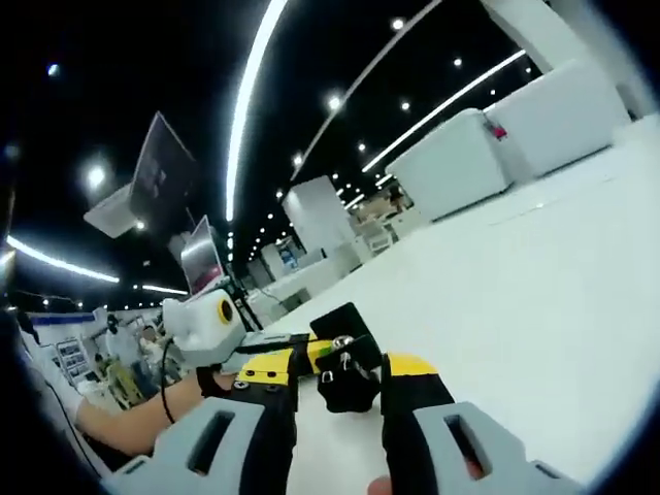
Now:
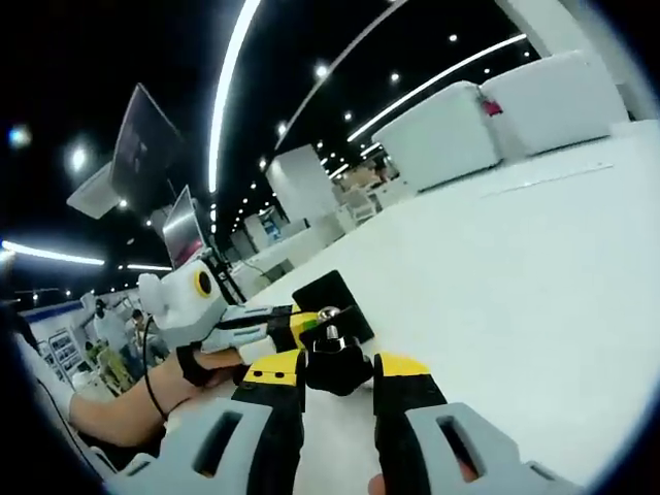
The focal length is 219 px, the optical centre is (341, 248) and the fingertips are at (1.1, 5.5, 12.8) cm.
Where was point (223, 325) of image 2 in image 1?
[242, 349]
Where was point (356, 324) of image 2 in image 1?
[369, 352]
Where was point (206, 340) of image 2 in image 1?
[226, 363]
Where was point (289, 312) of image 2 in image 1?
[306, 340]
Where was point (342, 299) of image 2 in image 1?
[357, 329]
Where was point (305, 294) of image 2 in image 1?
[322, 324]
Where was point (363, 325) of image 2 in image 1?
[375, 353]
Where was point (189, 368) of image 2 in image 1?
[207, 387]
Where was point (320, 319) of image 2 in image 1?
[334, 346]
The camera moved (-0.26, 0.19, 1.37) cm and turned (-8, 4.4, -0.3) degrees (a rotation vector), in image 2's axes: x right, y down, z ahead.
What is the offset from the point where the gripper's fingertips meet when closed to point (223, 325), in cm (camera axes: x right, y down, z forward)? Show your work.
Match in image 1: (242, 349)
Lens distortion: too large to triangulate
Estimated depth: about 18.9 cm
Right of the camera: about -12.1 cm
Down from the camera: about 7.8 cm
Offset = (right, down, depth) - fingertips = (-12.1, 7.8, 18.9) - (1.1, 5.5, 12.8) = (-13.2, 2.3, 6.1) cm
Would the fingertips close on that exact spot? no
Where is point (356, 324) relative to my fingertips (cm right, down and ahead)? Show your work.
Match in image 1: (369, 352)
Lens distortion: small
Without the rotation = (369, 352) rotated by (8, -4.4, 0.3) degrees = (351, 316)
Disparity in y = 316 - 324 = -8 px, too small to triangulate
Estimated depth: about 16.0 cm
Right of the camera: about 1.2 cm
Down from the camera: about 5.8 cm
Offset = (right, down, depth) - fingertips = (1.2, 5.8, 16.0) - (1.1, 5.5, 12.8) = (0.1, 0.3, 3.2) cm
Would the fingertips close on that exact spot? no
